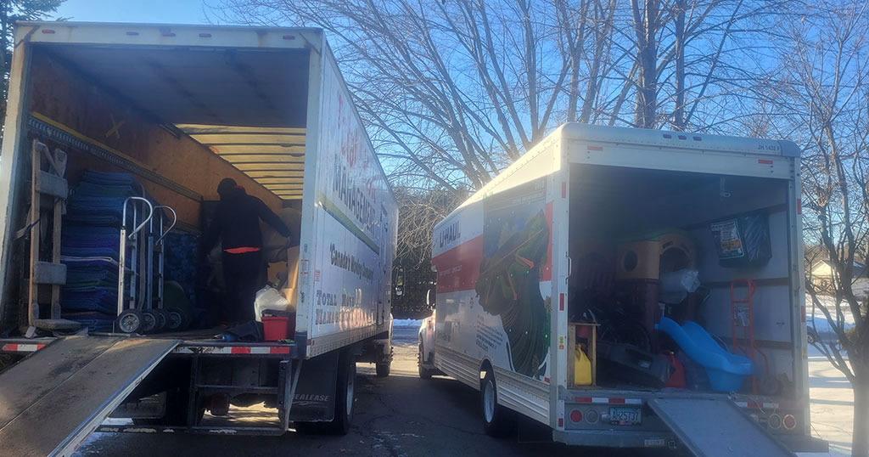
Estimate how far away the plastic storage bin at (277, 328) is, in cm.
521.1
